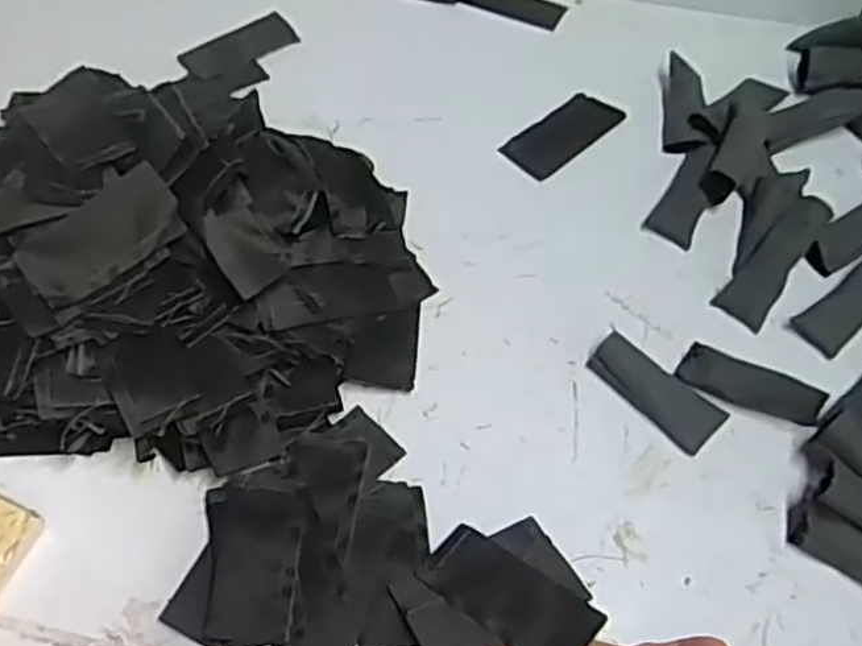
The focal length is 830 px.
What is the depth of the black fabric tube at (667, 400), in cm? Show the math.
Edge pixels: (601, 341), (710, 438)
Physical span ≈ 10.9 cm
Span in pixels = √((710 - 601)² + (438 - 341)²) = 146 px
Distance = focal length × physical span / span in pixels = 830 × 10.9 / 146 = 62.0 cm
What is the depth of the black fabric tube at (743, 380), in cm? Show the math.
Edge pixels: (680, 361), (821, 411)
Physical span ≈ 10.9 cm
Span in pixels = √((821 - 680)² + (411 - 361)²) = 150 px
Distance = focal length × physical span / span in pixels = 830 × 10.9 / 150 = 60.3 cm
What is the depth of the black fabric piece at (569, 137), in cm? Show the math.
Edge pixels: (519, 168), (606, 103)
Physical span ≈ 9.9 cm
Span in pixels = √((606 - 519)² + (168 - 103)²) = 109 px
Distance = focal length × physical span / span in pixels = 830 × 9.9 / 109 = 75.4 cm
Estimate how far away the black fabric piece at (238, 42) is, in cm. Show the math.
Edge pixels: (187, 72), (290, 25)
Physical span ≈ 11.3 cm
Span in pixels = √((290 - 187)² + (72 - 25)²) = 113 px
Distance = focal length × physical span / span in pixels = 830 × 11.3 / 113 = 83.0 cm
